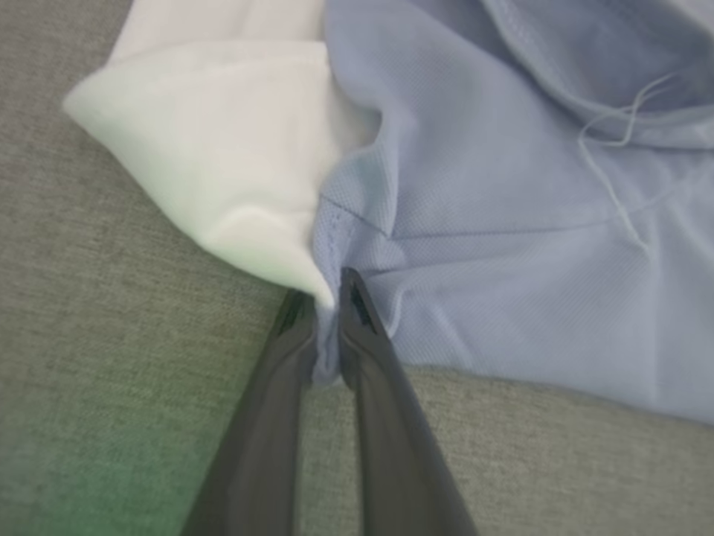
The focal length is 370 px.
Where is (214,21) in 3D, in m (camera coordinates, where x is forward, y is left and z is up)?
(0.099, 0.042, 0.073)

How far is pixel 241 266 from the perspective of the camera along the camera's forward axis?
0.296ft

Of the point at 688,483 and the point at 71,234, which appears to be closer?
the point at 71,234

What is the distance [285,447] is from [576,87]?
0.464ft

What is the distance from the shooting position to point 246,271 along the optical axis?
0.091m

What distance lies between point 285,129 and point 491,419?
10.1 cm

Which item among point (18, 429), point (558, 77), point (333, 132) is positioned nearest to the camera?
point (18, 429)

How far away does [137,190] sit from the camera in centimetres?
8.9

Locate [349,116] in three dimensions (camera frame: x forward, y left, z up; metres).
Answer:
(0.105, 0.002, 0.045)

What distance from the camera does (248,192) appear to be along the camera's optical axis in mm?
91

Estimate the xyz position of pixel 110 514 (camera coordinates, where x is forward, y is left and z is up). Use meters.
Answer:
(0.075, 0.055, -0.056)

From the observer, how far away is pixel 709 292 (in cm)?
13.2

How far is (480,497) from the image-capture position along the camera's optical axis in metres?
0.104

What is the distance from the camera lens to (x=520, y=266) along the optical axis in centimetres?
11.2

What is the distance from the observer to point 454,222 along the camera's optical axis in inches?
4.16

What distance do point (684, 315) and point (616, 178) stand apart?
51mm

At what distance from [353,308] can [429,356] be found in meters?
0.029

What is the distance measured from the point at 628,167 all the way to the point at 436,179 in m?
0.075

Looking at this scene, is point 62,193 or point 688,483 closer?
point 62,193

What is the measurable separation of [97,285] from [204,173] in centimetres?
3.8

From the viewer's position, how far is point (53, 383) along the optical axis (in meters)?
0.075

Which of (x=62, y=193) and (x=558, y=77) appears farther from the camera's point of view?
(x=558, y=77)

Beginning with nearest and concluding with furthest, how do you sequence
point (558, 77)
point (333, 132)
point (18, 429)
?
point (18, 429), point (333, 132), point (558, 77)
